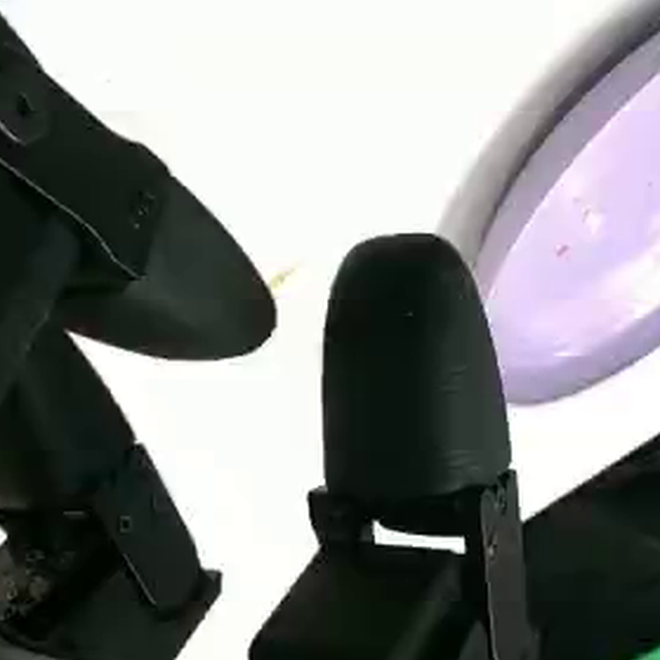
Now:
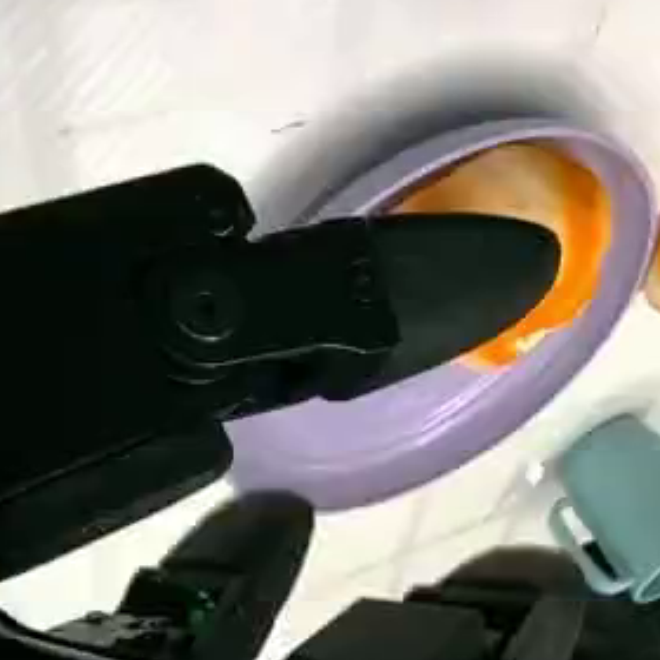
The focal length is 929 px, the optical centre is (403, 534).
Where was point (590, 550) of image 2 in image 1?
out of view
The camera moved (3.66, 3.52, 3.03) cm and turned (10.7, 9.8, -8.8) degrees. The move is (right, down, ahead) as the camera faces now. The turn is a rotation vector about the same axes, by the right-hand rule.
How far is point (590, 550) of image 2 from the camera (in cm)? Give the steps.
Same point in image 1: out of view, so can't triangulate
Estimated depth ≈ 57.2 cm
